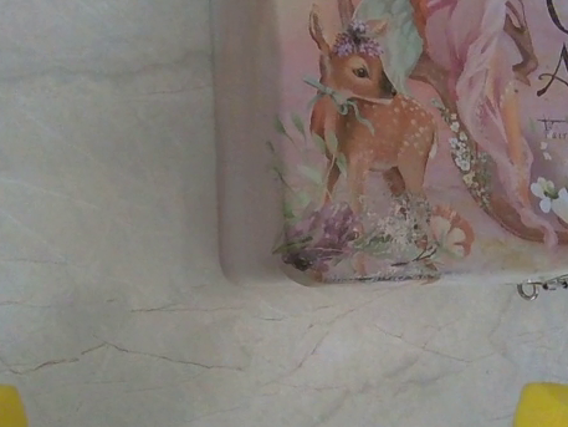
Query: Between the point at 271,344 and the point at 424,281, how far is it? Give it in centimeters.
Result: roughly 8.9cm
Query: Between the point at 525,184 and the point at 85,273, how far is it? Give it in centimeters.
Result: roughly 17.4cm
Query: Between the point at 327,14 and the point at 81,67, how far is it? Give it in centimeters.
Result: roughly 11.7cm
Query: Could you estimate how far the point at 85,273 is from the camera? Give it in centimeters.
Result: roughly 19.8cm
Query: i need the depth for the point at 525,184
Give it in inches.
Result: roughly 7.1in
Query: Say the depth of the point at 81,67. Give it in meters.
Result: roughly 0.213m
